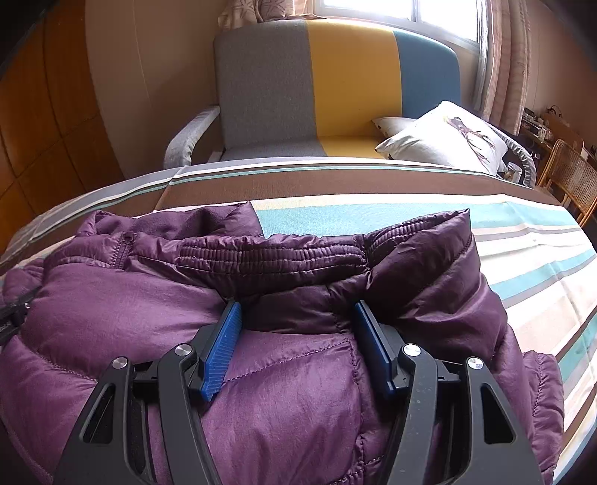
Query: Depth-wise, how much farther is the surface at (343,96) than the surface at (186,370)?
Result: The surface at (343,96) is farther from the camera than the surface at (186,370) by 69.9 cm.
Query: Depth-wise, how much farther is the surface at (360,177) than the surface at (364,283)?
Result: The surface at (360,177) is farther from the camera than the surface at (364,283) by 13.9 cm.
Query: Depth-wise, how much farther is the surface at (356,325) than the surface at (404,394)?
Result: The surface at (356,325) is farther from the camera than the surface at (404,394) by 4.8 cm.
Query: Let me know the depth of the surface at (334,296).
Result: The distance between the lens and the surface at (334,296) is 11.6 cm.
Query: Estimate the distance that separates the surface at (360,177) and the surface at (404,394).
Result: The 3D distance between the surface at (360,177) and the surface at (404,394) comes to 23.8 cm.
